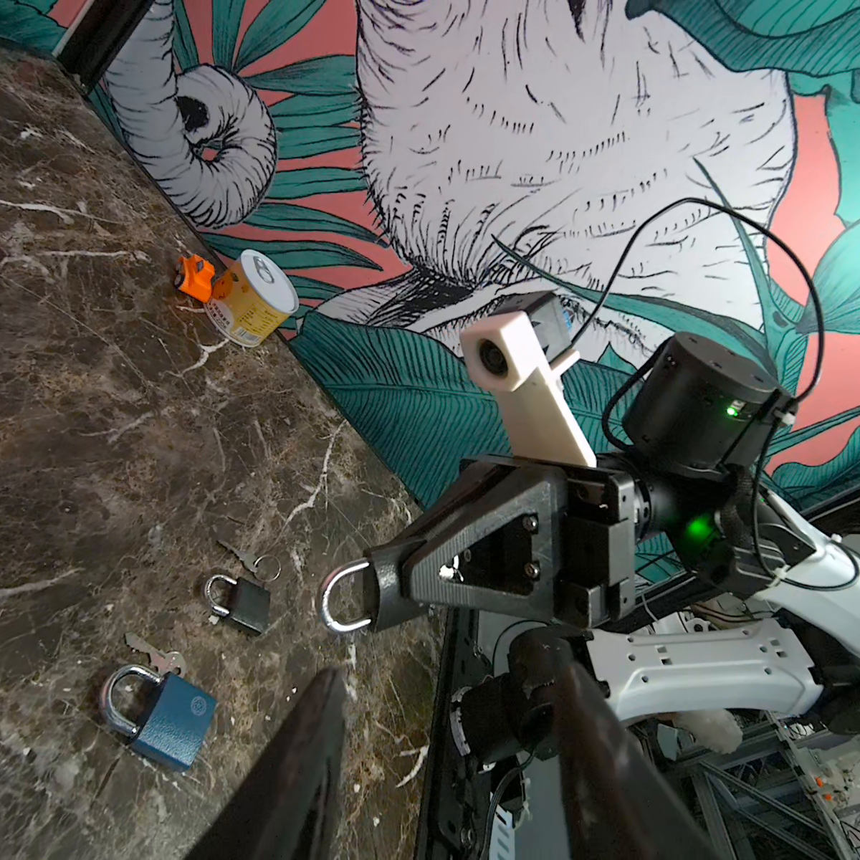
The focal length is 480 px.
Q: Let's figure out how wide the can @ x=255, y=299 is.
A: 9.1 centimeters.
Q: What's the distance from my viewpoint to the can @ x=255, y=299?
A: 48.9 centimeters.
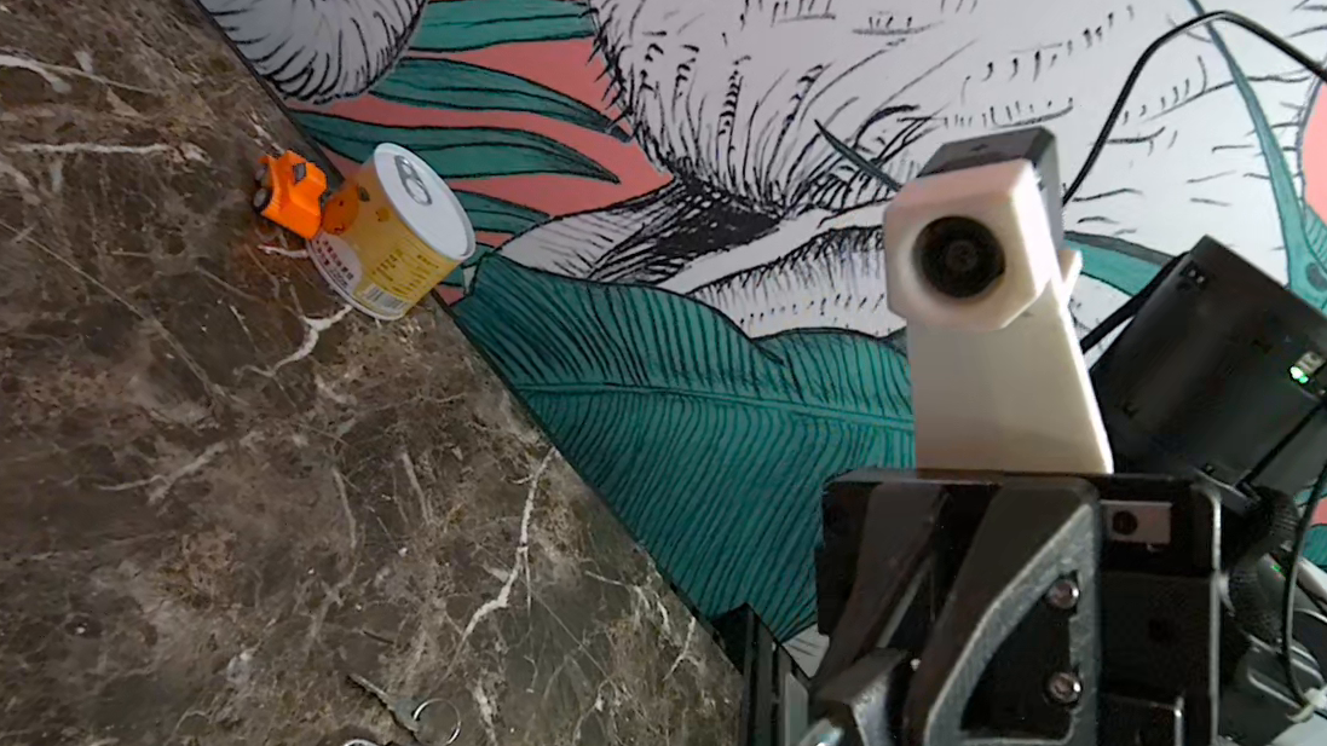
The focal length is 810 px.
Q: What's the distance from my viewpoint to the can @ x=387, y=248?
A: 46.1 centimeters.
